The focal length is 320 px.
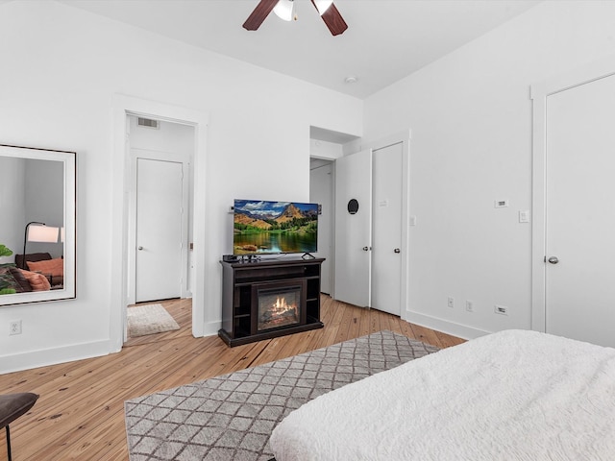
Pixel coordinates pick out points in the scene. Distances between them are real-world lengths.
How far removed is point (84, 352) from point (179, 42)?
313 centimetres

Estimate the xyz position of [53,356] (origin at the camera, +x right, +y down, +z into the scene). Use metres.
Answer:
(-2.14, 1.07, 2.68)

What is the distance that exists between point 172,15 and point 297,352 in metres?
3.31

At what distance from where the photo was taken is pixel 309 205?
150 inches

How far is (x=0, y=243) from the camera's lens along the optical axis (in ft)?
8.07

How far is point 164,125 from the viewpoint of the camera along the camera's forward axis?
488 cm

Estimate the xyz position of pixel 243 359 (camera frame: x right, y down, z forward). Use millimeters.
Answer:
(-565, 1144, 2814)

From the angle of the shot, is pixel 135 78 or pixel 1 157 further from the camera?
pixel 135 78

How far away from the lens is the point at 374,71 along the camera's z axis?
155 inches

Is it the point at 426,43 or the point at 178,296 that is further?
the point at 178,296

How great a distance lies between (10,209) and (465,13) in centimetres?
421

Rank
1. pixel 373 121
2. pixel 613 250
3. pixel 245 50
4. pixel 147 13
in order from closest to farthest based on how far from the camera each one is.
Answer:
pixel 613 250 < pixel 147 13 < pixel 245 50 < pixel 373 121

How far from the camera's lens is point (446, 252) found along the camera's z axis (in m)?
3.59

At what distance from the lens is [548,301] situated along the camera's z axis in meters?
2.75

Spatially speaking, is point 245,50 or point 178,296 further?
point 178,296

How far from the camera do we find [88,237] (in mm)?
2854

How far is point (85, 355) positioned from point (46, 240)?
1056mm

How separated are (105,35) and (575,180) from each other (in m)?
4.29

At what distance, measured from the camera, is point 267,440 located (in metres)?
1.71

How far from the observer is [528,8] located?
2855 mm

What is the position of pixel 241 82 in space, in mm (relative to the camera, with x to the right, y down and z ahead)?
(-765, -1725, 3695)

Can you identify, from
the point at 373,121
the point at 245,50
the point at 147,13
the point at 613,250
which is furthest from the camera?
the point at 373,121

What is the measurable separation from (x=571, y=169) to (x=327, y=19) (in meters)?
2.29
